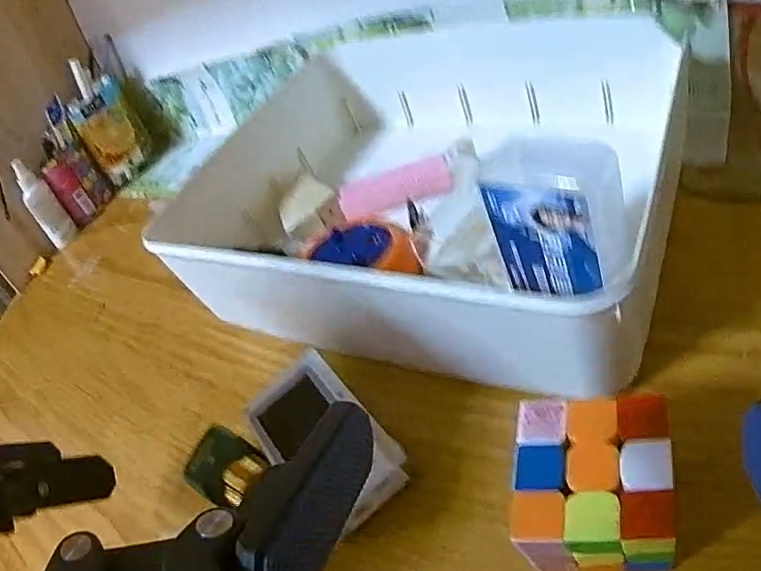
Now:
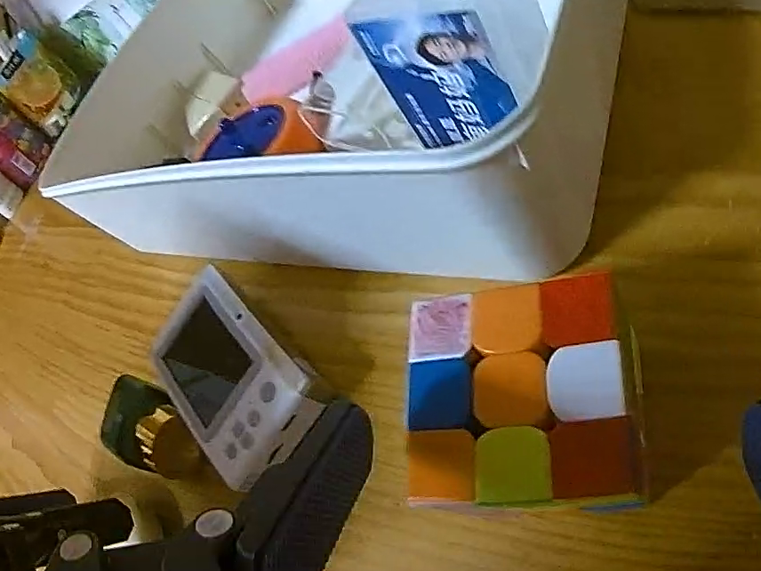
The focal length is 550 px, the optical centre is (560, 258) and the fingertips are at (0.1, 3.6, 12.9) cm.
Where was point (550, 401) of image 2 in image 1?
[621, 476]
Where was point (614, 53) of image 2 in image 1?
[667, 228]
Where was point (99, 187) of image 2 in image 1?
[201, 257]
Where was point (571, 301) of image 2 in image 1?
[637, 412]
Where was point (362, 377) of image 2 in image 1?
[445, 460]
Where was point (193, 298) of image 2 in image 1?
[294, 374]
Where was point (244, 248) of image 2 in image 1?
[344, 341]
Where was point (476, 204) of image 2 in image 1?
[573, 342]
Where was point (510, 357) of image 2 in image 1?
[594, 445]
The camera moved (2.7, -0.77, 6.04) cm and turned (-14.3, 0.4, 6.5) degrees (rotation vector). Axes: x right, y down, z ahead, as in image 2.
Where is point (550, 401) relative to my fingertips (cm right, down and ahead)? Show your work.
In image 1: (621, 476)
Lens distortion: too large to triangulate
Depth by eye: about 12.0 cm
Right of the camera = (x - centre x) * depth / focal length = (550 - 560) * 12.0 / 550 = -0.2 cm
Down from the camera = (y - centre y) * depth / focal length = (401 - 258) * 12.0 / 550 = 3.1 cm
From the fingertips = (right, down, depth) - fingertips = (-0.2, 3.1, 12.0) - (0.1, 3.6, 12.9) = (-0.3, -0.5, -0.9) cm
Between the fingers? yes
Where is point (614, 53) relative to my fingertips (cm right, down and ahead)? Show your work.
In image 1: (667, 228)
Lens distortion: small
Corrected for the turn = (667, 228) rotated by (14.3, -0.4, -6.5) degrees = (656, 73)
Shift in x = 656 - 614 = 42 px
Pixels from centre = 656 - 560 = 96 px
Depth = (focal length * move right - pixels from centre * move ahead) / shift = (550 * 2.7 - 96 * 6.04) / 42 = (1485 - 579.84) / 42 = 905.16 / 42 = 21.6 cm
Right of the camera: about 2.2 cm
Down from the camera: about -8.5 cm
From the fingertips = (right, down, depth) - fingertips = (2.2, -8.5, 21.6) - (0.1, 3.6, 12.9) = (2.1, -12.1, 8.7) cm
Between the fingers? no
